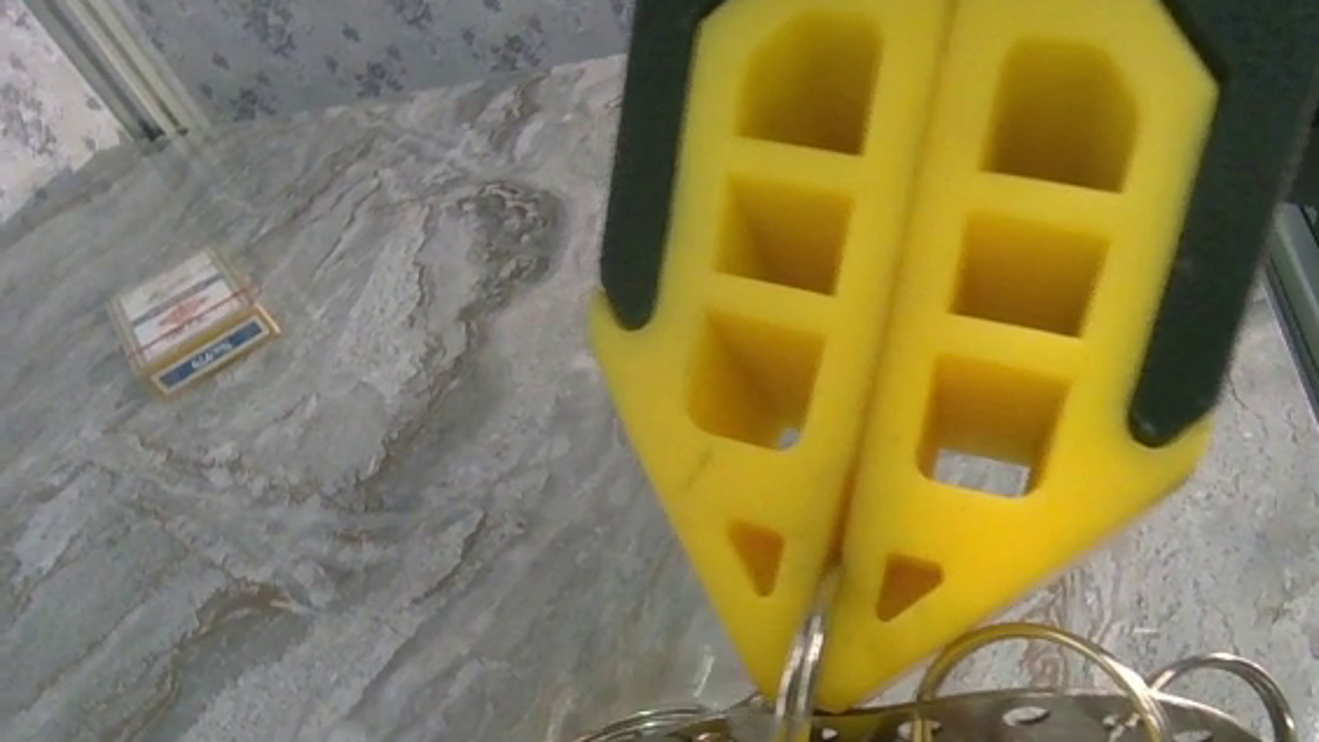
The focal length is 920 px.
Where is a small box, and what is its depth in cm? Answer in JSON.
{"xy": [195, 317], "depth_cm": 42.2}
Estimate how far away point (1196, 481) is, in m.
0.27
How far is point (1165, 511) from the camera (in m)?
0.26
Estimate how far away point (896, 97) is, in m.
0.07
